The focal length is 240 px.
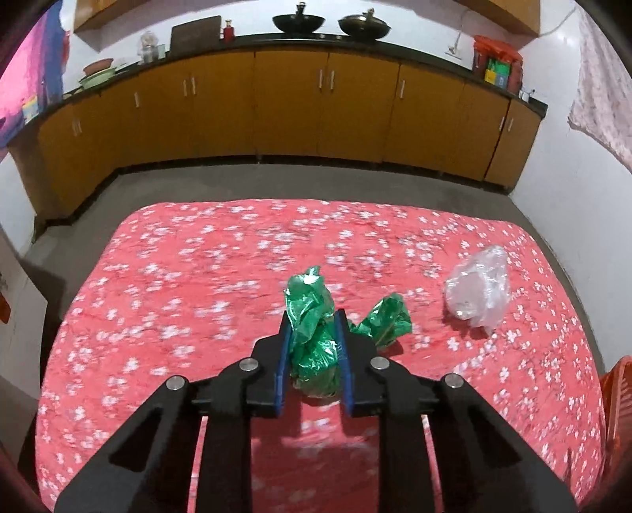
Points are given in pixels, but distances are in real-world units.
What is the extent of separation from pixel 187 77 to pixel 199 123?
0.297 metres

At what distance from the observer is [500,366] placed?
0.424 ft

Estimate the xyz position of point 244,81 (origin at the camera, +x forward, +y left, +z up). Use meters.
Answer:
(0.986, 0.367, 0.908)

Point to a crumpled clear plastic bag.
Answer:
(478,292)

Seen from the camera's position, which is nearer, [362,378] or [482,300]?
[362,378]

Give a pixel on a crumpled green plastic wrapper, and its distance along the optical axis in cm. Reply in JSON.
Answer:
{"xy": [312, 336], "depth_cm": 10.5}

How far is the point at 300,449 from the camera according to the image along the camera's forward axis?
0.324ft

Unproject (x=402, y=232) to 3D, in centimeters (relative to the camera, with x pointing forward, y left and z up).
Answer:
(22.5, -8.5, 2.4)

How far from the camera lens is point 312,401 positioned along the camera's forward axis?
0.119 meters

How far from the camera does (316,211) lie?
0.783ft

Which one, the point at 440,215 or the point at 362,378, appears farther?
the point at 440,215

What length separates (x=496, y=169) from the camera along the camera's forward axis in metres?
1.284

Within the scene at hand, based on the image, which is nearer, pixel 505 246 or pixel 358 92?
pixel 505 246

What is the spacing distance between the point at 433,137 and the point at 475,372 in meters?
1.451

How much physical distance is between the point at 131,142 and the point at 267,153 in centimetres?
96.6

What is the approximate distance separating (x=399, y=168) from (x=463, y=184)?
0.508m

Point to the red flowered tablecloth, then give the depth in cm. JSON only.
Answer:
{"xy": [178, 276], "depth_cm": 17.3}

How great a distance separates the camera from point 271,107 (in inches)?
43.78

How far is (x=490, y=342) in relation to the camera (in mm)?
144

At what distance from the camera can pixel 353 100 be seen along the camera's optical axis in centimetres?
107.8
